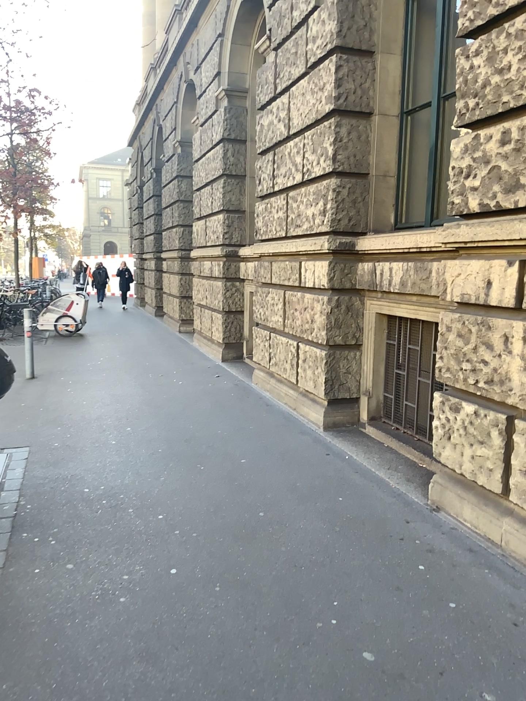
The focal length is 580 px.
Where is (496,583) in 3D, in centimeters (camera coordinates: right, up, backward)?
(113, -116, -279)

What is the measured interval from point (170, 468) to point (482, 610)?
2.41 metres

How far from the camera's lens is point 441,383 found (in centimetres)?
366

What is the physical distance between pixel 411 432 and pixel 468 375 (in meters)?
1.58

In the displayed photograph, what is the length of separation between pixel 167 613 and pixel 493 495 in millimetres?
1860

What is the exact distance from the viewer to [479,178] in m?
3.19

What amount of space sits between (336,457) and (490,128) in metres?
2.69

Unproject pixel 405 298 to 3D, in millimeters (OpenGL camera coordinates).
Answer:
(1118, 345, -4520)

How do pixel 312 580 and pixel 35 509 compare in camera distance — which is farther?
pixel 35 509

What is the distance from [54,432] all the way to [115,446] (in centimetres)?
63

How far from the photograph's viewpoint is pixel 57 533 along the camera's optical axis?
325 centimetres

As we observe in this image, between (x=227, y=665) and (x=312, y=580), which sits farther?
(x=312, y=580)

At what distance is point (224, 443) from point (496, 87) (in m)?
3.29

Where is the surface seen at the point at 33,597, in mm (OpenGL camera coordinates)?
(-1037, -1151, -2627)

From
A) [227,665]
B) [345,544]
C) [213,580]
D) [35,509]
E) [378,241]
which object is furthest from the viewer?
[378,241]

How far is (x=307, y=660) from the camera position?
7.29 feet

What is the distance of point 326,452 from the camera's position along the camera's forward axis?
4859 mm

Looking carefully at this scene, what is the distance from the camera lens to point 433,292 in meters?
3.98

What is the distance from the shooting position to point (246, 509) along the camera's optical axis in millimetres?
3607

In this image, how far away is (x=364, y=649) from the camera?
230 centimetres

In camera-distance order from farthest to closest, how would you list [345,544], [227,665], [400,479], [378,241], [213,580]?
[378,241] → [400,479] → [345,544] → [213,580] → [227,665]

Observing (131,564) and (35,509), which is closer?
(131,564)

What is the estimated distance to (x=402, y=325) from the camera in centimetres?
484
